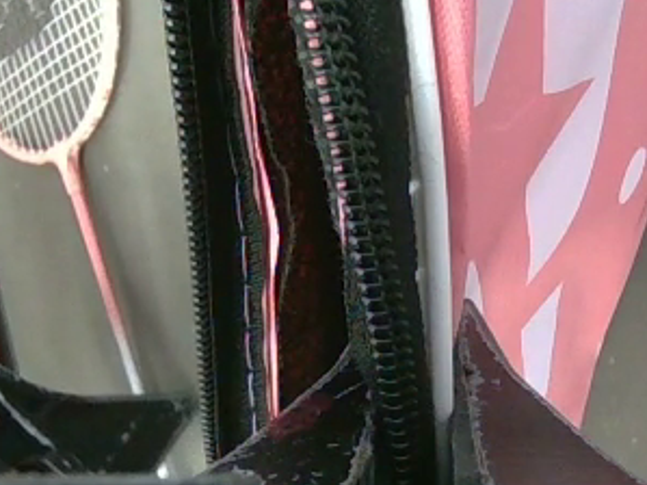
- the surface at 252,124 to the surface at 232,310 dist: 3 cm.
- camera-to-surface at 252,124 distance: 12 cm.
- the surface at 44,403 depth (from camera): 43 cm.
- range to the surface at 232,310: 13 cm.
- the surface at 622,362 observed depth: 30 cm.
